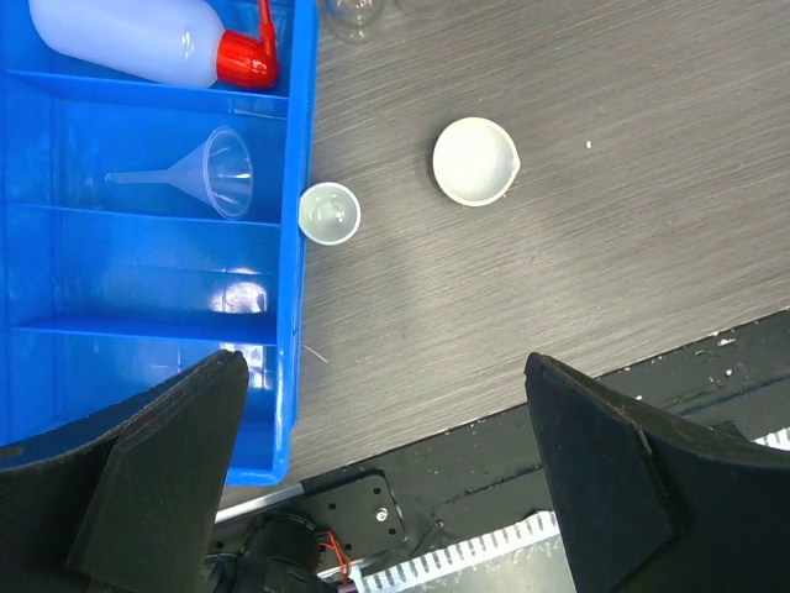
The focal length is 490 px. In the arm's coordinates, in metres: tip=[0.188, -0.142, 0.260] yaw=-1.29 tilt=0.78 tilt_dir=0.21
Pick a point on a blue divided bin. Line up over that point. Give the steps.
Blue divided bin: at (130, 283)
Going straight down, the gripper lands at: (368, 290)
Error right in the picture ~ -0.186 m
Error up in the picture ~ 0.007 m
Picture right, in the arm's axes = (cos(yaw), sin(yaw)) = (cos(-1.29), sin(-1.29)) = (0.277, -0.961)
Picture up, in the arm's axes = (-sin(yaw), cos(yaw)) = (0.961, 0.277)
Move = error right * picture right + error up * picture up = -0.186 * (0.277, -0.961) + 0.007 * (0.961, 0.277) = (-0.045, 0.181) m
Target = tip + move = (0.188, -0.142) + (-0.045, 0.181) = (0.143, 0.039) m
Distance to move = sqrt((-0.045)**2 + 0.181**2) = 0.187 m
Lined up before the move (within 0.02 m)? 0.187 >= 0.02, so no
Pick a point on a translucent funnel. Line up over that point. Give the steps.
Translucent funnel: at (220, 173)
Going straight down, the gripper lands at: (368, 290)
Error right in the picture ~ -0.108 m
Error up in the picture ~ 0.088 m
Picture right, in the arm's axes = (cos(yaw), sin(yaw)) = (cos(-1.29), sin(-1.29)) = (0.277, -0.961)
Picture up, in the arm's axes = (-sin(yaw), cos(yaw)) = (0.961, 0.277)
Move = error right * picture right + error up * picture up = -0.108 * (0.277, -0.961) + 0.088 * (0.961, 0.277) = (0.055, 0.128) m
Target = tip + move = (0.188, -0.142) + (0.055, 0.128) = (0.243, -0.014) m
Distance to move = sqrt(0.055**2 + 0.128**2) = 0.139 m
Lined up before the move (within 0.02 m)? 0.139 >= 0.02, so no
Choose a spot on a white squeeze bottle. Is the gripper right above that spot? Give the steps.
White squeeze bottle: at (174, 42)
Going straight down, the gripper lands at: (368, 290)
Error right in the picture ~ -0.127 m
Error up in the picture ~ 0.168 m
Picture right, in the arm's axes = (cos(yaw), sin(yaw)) = (cos(-1.29), sin(-1.29)) = (0.277, -0.961)
Picture up, in the arm's axes = (-sin(yaw), cos(yaw)) = (0.961, 0.277)
Move = error right * picture right + error up * picture up = -0.127 * (0.277, -0.961) + 0.168 * (0.961, 0.277) = (0.126, 0.169) m
Target = tip + move = (0.188, -0.142) + (0.126, 0.169) = (0.314, 0.027) m
Distance to move = sqrt(0.126**2 + 0.169**2) = 0.211 m
Lined up (within 0.02 m)? 0.211 >= 0.02, so no
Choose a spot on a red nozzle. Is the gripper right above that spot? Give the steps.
Red nozzle: at (245, 58)
Going straight down, the gripper lands at: (368, 290)
Error right in the picture ~ -0.084 m
Error up in the picture ~ 0.161 m
Picture right, in the arm's axes = (cos(yaw), sin(yaw)) = (cos(-1.29), sin(-1.29)) = (0.277, -0.961)
Picture up, in the arm's axes = (-sin(yaw), cos(yaw)) = (0.961, 0.277)
Move = error right * picture right + error up * picture up = -0.084 * (0.277, -0.961) + 0.161 * (0.961, 0.277) = (0.131, 0.125) m
Target = tip + move = (0.188, -0.142) + (0.131, 0.125) = (0.319, -0.017) m
Distance to move = sqrt(0.131**2 + 0.125**2) = 0.181 m
Lined up (within 0.02 m)? 0.181 >= 0.02, so no
